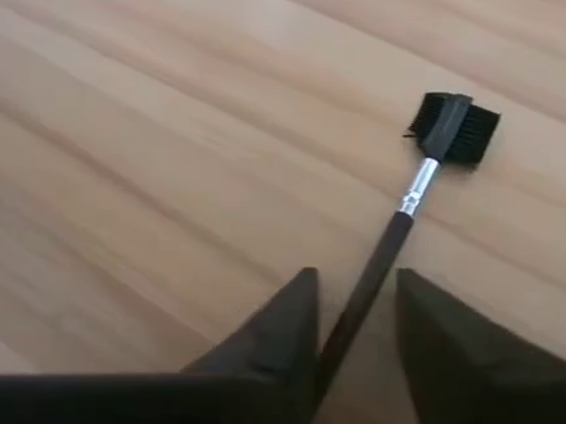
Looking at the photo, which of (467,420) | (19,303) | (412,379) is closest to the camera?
(467,420)

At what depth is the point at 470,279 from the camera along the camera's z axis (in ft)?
0.341

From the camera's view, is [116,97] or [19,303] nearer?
[19,303]

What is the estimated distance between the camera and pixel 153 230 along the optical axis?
0.114m

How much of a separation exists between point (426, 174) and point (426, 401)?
0.060 metres

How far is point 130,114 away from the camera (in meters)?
0.130

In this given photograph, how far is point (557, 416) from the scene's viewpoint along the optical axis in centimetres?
4.2

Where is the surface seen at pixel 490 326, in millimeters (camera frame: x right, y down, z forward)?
(37, 20, 70)

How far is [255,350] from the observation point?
0.064 metres

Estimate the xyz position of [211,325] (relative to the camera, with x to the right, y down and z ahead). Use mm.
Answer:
(-17, 28, 104)

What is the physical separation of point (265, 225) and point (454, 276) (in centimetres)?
5.2

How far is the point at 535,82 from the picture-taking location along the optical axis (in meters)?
0.128

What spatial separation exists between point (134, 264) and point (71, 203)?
1.03 inches

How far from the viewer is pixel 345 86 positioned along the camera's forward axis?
0.130 metres

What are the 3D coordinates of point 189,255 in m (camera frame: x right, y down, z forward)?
(-0.024, 0.011, 0.111)

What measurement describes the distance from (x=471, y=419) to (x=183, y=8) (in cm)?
14.7

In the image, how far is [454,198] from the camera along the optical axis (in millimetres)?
113

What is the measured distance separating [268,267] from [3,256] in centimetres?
6.9

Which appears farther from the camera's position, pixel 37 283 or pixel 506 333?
pixel 37 283

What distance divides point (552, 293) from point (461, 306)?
1.60 inches

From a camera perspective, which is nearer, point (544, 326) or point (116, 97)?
point (544, 326)

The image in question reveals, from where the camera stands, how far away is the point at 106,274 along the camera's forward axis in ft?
0.362

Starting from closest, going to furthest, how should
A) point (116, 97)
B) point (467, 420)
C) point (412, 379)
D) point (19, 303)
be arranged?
1. point (467, 420)
2. point (412, 379)
3. point (19, 303)
4. point (116, 97)
